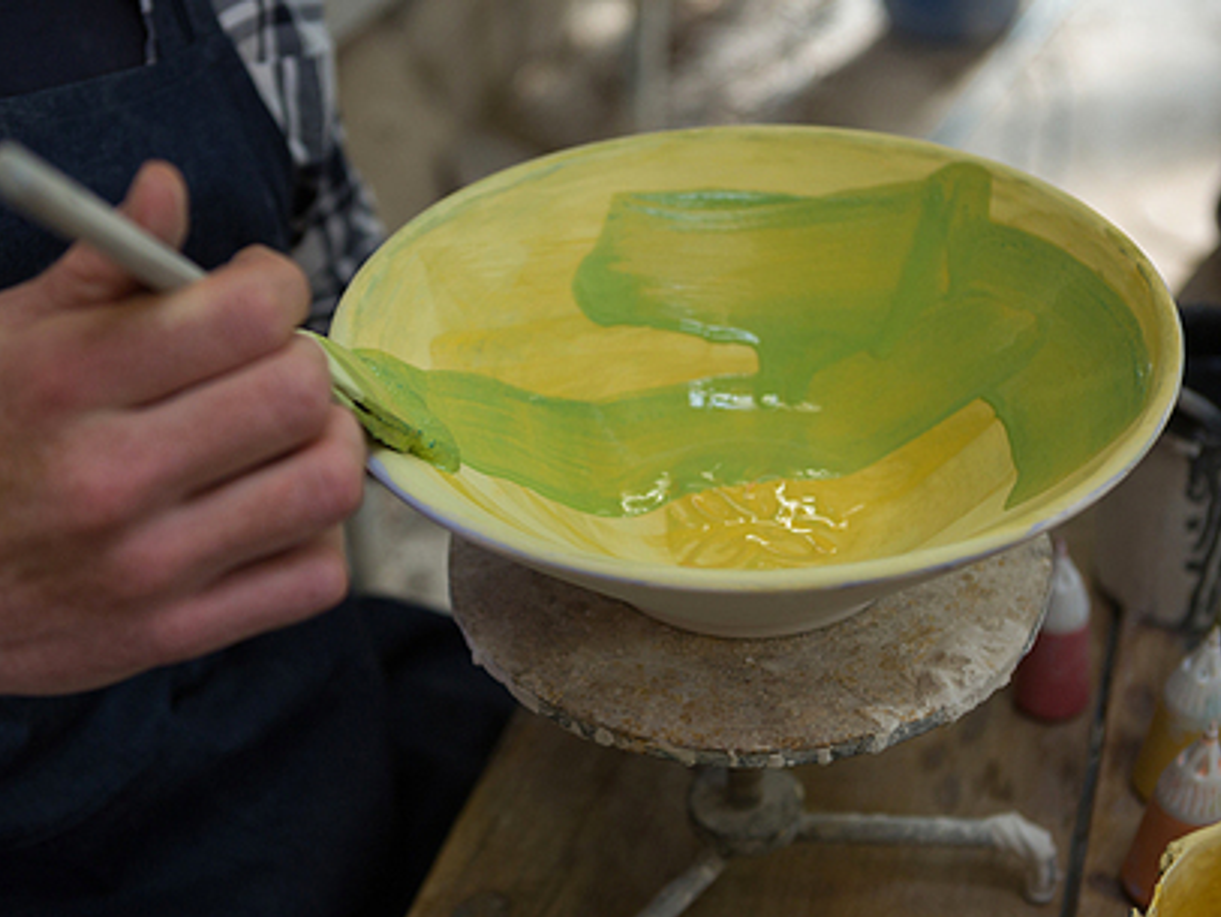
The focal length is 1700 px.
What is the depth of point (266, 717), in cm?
65.6
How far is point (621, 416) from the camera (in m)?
0.590
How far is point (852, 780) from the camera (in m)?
0.631
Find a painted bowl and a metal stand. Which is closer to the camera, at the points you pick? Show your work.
Painted bowl: pixel (765, 368), depth ≈ 60.4 cm
Metal stand: pixel (765, 702), depth ≈ 50.1 cm
Compare the depths: 50.1 < 60.4
Closer: metal stand
